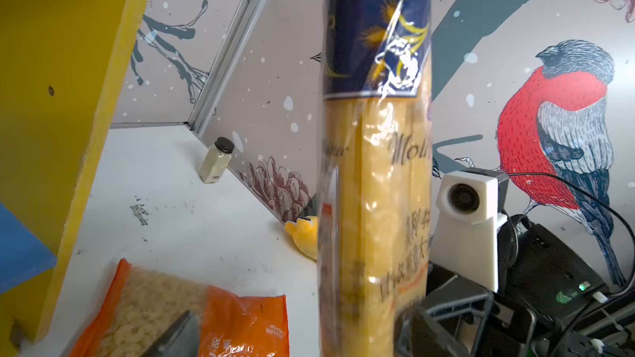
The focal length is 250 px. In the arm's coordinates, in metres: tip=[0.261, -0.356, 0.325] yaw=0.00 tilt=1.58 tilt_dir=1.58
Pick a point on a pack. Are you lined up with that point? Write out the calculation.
Pack: at (375, 189)
Spot straight below the gripper: below the image
Gap right in the image ≈ -0.001 m
Gap up in the image ≈ 0.016 m
Image right, in the arm's axes = (cos(yaw), sin(yaw)) = (cos(0.00), sin(0.00)) = (1.000, 0.000)
Image up, in the arm's axes = (-sin(yaw), cos(yaw)) = (0.000, 1.000)
Move = gap right · image right + gap up · image up = -0.001 · (1.000, 0.000) + 0.016 · (0.000, 1.000) = (-0.001, 0.016) m
Goal = tip + move = (0.261, -0.356) + (-0.001, 0.016) = (0.260, -0.340) m
Distance to move = √((-0.001)² + 0.016²) = 0.016 m
Lined up (within 0.02 m)? 0.016 < 0.02, so yes
